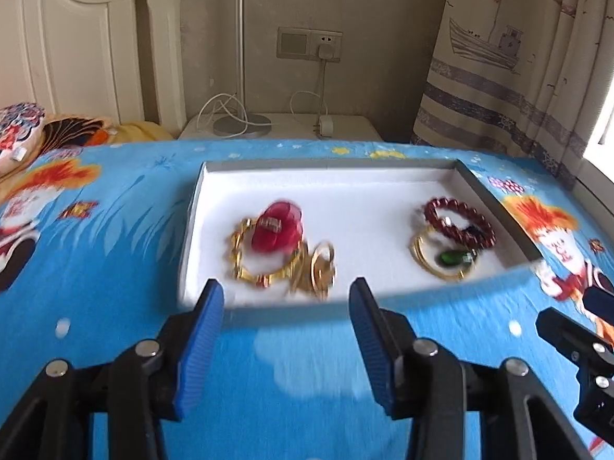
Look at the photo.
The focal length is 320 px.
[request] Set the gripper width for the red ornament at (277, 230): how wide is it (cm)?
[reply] 3.6cm
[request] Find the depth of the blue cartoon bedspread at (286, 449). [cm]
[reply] 13.6cm
